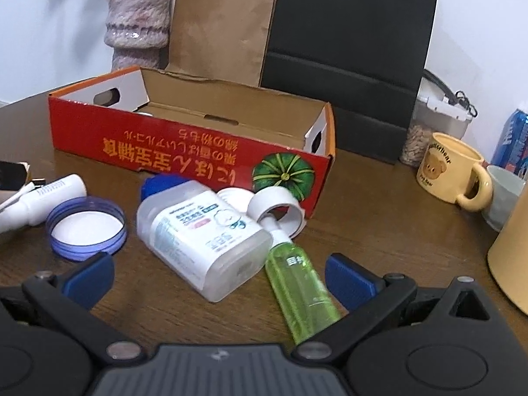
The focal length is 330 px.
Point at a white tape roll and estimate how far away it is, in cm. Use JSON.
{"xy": [269, 199], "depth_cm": 26.8}
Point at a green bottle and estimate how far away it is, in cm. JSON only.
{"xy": [308, 307], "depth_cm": 18.7}
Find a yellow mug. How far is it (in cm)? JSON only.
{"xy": [451, 167], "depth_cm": 38.2}
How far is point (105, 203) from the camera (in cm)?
28.1
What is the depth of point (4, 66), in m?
0.914
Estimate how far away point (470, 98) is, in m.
0.491
